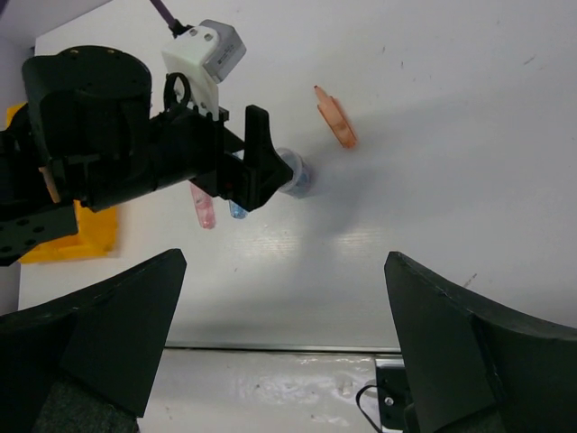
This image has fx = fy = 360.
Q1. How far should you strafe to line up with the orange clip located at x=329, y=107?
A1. Right 5.0 cm.

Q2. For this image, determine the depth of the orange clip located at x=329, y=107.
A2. About 50.0 cm.

